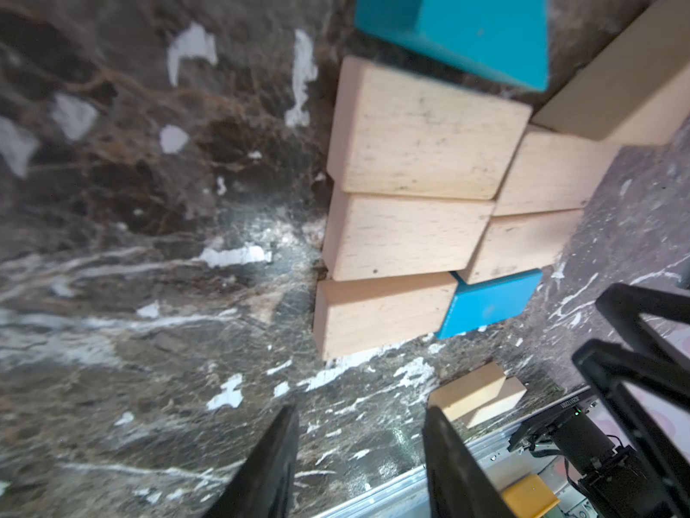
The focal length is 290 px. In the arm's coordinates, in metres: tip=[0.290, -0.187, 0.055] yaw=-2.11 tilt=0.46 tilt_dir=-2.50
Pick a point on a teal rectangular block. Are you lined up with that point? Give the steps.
Teal rectangular block: pixel (487, 36)
Where the gripper would land: (332, 354)
Gap right in the image ≈ 0.031 m
Gap up in the image ≈ 0.096 m
Image right, in the arm's axes = (cos(yaw), sin(yaw)) = (cos(-2.11), sin(-2.11)) = (-0.513, -0.858)
Image up, in the arm's axes = (-sin(yaw), cos(yaw)) = (0.858, -0.513)
Move = gap right * image right + gap up * image up = 0.031 * (-0.513, -0.858) + 0.096 * (0.858, -0.513) = (0.066, -0.076) m
New position = tip + move = (0.290, -0.187) + (0.066, -0.076) = (0.356, -0.263) m
Distance to move = sqrt(0.066^2 + (-0.076)^2) = 0.101 m
Lined up (within 0.02 m)? 0.101 >= 0.02, so no
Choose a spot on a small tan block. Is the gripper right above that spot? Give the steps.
Small tan block: pixel (424, 137)
Where the gripper would land: (332, 354)
Gap right in the image ≈ 0.031 m
Gap up in the image ≈ 0.075 m
Image right, in the arm's axes = (cos(yaw), sin(yaw)) = (cos(-2.11), sin(-2.11)) = (-0.513, -0.858)
Image up, in the arm's axes = (-sin(yaw), cos(yaw)) = (0.858, -0.513)
Move = gap right * image right + gap up * image up = 0.031 * (-0.513, -0.858) + 0.075 * (0.858, -0.513) = (0.048, -0.065) m
New position = tip + move = (0.290, -0.187) + (0.048, -0.065) = (0.338, -0.252) m
Distance to move = sqrt(0.048^2 + (-0.065)^2) = 0.081 m
Lined up (within 0.02 m)? 0.081 >= 0.02, so no
